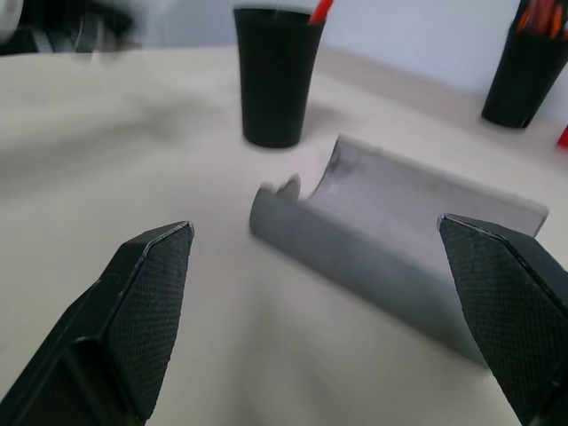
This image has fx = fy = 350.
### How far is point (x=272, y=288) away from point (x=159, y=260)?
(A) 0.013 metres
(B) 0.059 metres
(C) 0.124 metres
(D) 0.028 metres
(C)

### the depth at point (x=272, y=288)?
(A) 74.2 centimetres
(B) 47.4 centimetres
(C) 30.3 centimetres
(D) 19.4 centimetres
(D)

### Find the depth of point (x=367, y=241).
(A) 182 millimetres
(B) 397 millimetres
(A)

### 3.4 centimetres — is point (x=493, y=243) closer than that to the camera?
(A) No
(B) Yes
(A)

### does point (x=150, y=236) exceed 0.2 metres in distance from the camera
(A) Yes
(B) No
(B)

